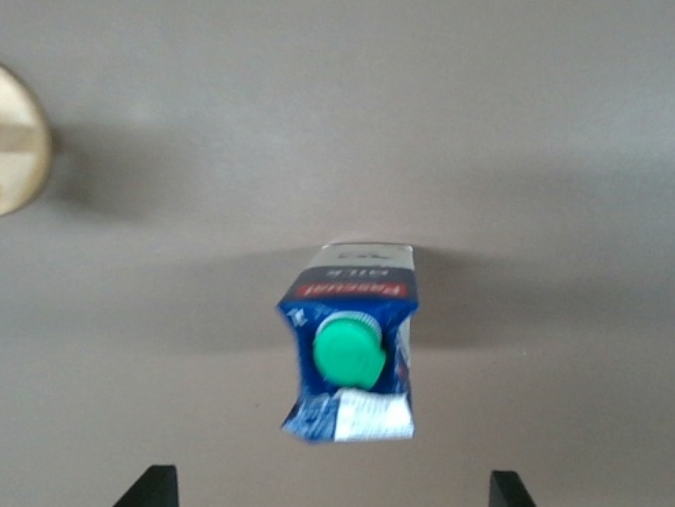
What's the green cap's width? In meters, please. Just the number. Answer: 0.034
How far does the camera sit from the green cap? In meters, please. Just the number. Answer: 0.254
